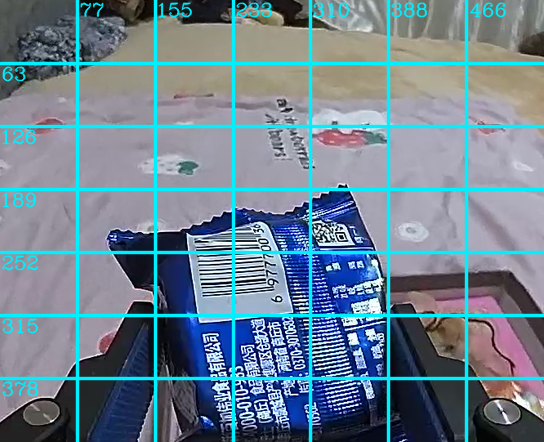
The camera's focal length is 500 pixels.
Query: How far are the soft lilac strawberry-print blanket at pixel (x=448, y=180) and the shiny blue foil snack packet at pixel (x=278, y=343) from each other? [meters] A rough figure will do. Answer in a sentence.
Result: It's about 0.58 metres.
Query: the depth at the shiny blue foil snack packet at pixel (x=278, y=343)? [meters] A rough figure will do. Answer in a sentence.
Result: It's roughly 0.11 metres from the lens.
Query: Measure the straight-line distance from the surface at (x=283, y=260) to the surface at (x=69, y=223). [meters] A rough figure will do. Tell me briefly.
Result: Close to 0.46 metres.
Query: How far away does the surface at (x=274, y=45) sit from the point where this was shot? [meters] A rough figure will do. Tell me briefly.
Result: Looks like 1.29 metres.
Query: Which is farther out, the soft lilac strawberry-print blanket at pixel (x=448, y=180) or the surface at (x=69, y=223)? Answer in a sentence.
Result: I'd go with the soft lilac strawberry-print blanket at pixel (x=448, y=180).
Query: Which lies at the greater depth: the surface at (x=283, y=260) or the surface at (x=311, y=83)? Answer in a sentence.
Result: The surface at (x=311, y=83) is farther.
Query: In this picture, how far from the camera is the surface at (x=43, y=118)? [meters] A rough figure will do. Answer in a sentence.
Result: That's 0.74 metres.
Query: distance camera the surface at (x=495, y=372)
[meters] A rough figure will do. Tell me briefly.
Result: Depth: 0.35 metres.
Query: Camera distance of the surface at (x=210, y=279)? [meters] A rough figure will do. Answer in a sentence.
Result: It's about 0.11 metres away.
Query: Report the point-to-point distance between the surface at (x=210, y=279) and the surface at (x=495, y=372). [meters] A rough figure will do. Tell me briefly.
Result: 0.32 metres or so.
